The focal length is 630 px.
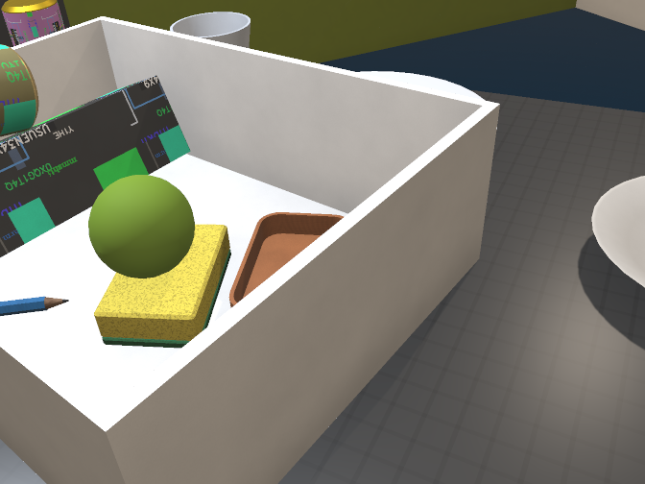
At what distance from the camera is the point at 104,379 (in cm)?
37.8

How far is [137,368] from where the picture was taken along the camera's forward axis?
1.262 feet

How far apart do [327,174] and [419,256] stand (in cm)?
15.5

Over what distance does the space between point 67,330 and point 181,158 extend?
237 mm

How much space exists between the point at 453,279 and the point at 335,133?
0.140 metres

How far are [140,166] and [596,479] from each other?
0.392 m

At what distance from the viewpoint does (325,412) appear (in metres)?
0.340

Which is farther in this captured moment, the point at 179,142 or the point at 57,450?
the point at 179,142

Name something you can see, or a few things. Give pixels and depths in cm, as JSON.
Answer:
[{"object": "ball", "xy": [141, 226], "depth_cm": 36.9}, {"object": "box", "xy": [36, 178], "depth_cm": 45.6}, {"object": "sponge", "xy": [167, 297], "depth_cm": 39.5}]

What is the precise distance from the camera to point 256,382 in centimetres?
27.2

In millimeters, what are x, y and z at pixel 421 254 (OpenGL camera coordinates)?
(58, -7, -374)

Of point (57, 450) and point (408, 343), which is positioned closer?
point (57, 450)

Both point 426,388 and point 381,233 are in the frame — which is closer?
point 381,233

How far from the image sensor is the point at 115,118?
50.3 centimetres

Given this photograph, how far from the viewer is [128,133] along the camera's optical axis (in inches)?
20.11

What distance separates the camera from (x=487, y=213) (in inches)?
20.13

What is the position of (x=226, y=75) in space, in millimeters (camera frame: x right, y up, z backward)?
(-79, 138, -519)

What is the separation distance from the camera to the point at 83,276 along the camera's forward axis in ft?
1.512
